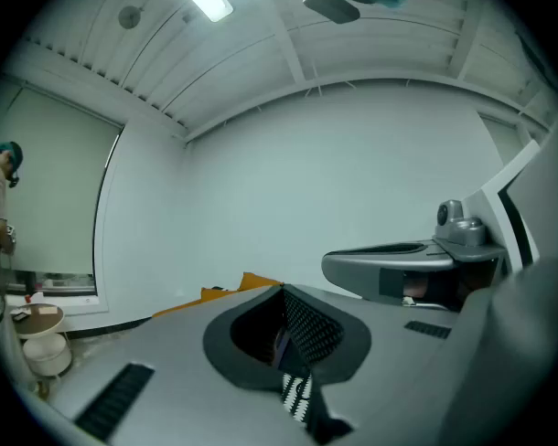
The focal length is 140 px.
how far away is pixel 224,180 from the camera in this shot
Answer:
1.41 m
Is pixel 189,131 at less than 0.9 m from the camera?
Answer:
No
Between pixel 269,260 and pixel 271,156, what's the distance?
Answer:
0.96 m
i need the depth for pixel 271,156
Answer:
1.24 m
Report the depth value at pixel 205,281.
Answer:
1.33 m
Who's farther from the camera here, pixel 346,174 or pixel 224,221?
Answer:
Pixel 224,221
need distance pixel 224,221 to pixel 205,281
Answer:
0.69 m
